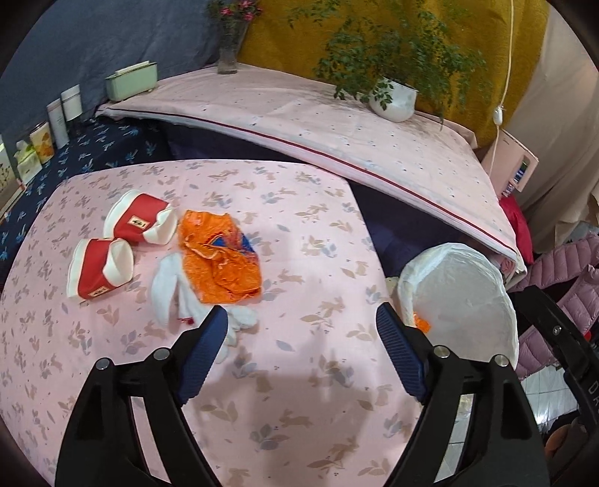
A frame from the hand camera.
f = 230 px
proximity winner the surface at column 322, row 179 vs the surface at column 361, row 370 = surface at column 361, row 370
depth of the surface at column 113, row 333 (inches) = 7
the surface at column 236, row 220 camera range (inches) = 12
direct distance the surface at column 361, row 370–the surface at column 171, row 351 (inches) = 8
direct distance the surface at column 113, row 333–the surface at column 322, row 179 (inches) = 16
